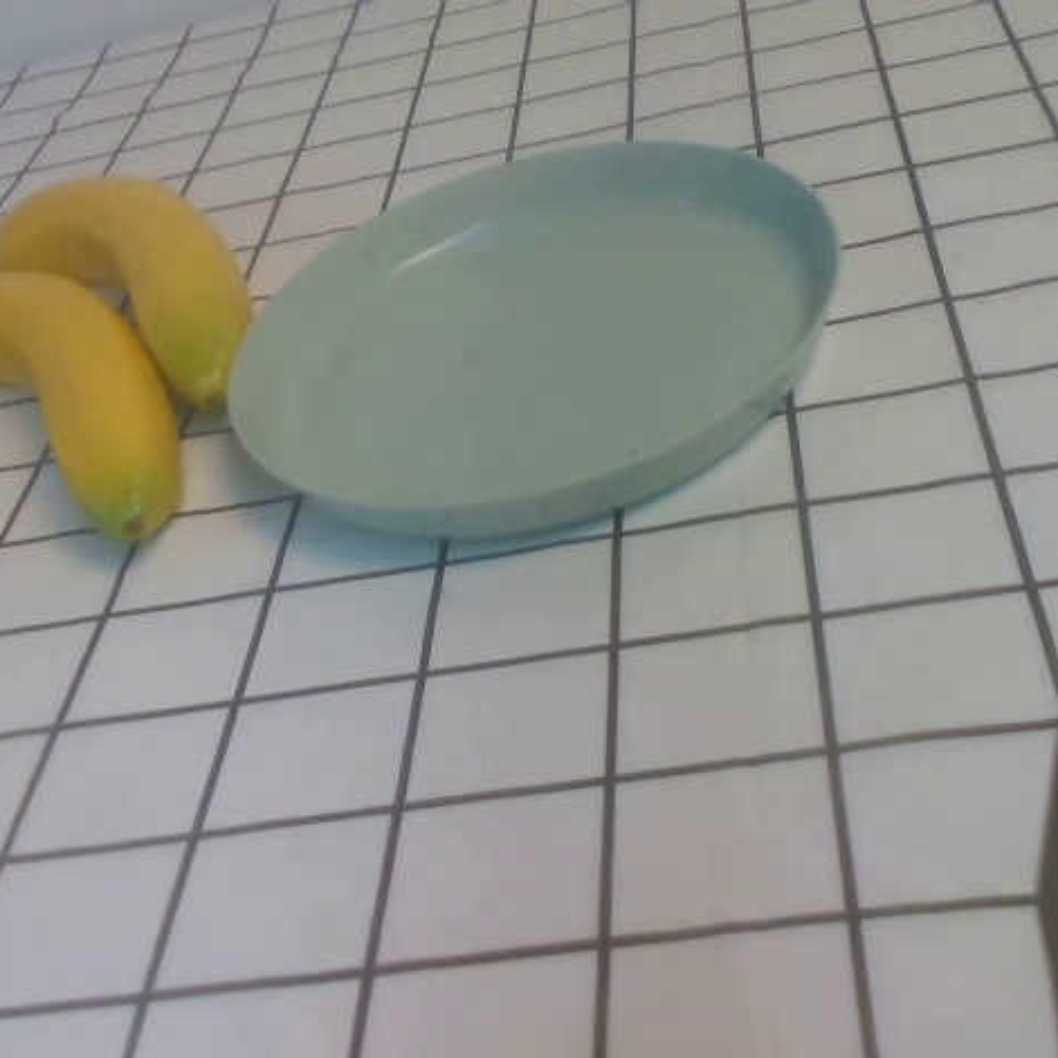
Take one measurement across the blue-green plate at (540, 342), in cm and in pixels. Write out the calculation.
Actual span ~ 18.9 cm
Edges: (242, 442), (837, 243)
Span in pixels = sqrt((837 - 242)**2 + (442 - 243)**2) = 627 px
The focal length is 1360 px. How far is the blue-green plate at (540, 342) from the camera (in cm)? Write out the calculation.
Depth = focal length * actual span / span in pixels = 1360 * 18.9 / 627 = 41.0 cm
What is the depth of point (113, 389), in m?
0.404
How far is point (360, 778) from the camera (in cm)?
32.1
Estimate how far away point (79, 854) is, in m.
0.324
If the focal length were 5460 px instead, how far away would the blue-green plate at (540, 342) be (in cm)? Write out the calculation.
Depth = focal length * actual span / span in pixels = 5460 * 18.9 / 627 = 164.6 cm
